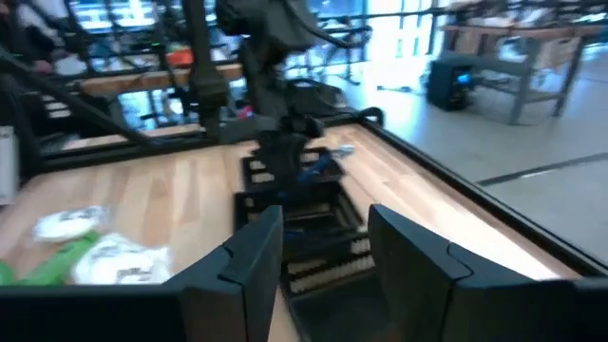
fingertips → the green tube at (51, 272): 398 mm
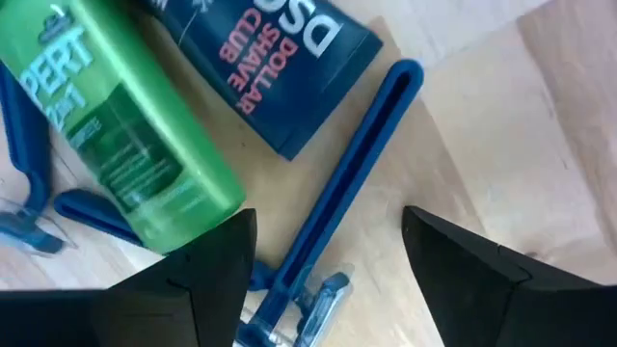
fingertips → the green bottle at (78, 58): 89 mm
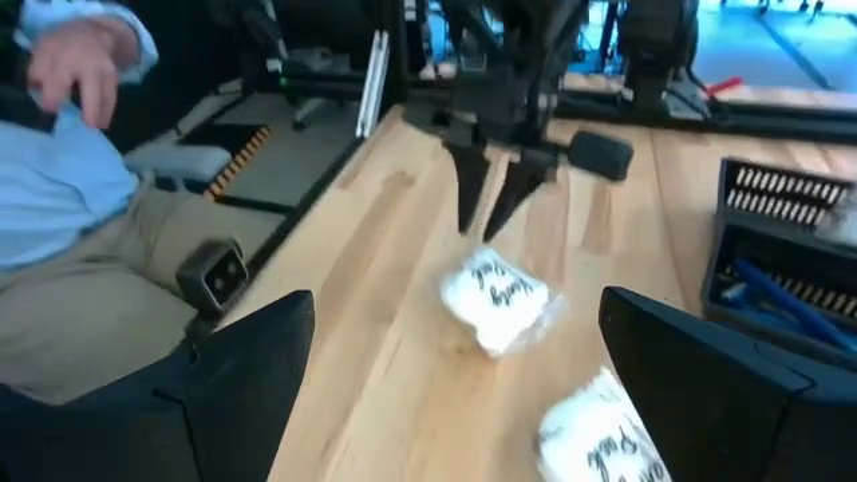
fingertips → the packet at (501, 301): 241 mm
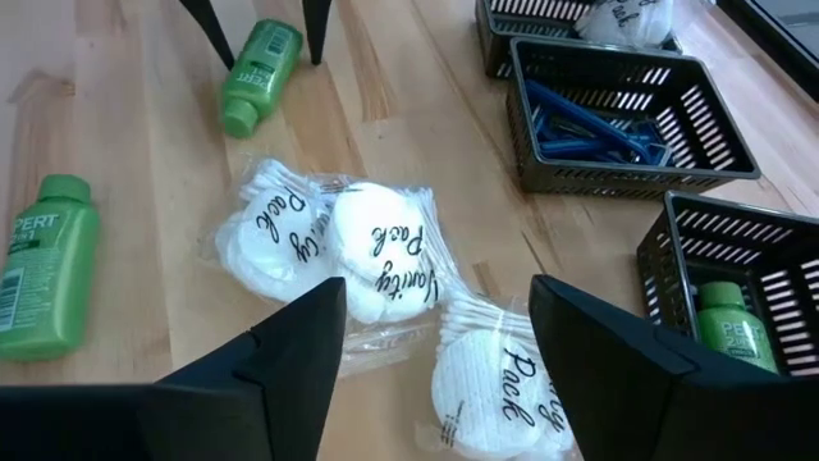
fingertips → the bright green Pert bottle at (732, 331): 220 mm
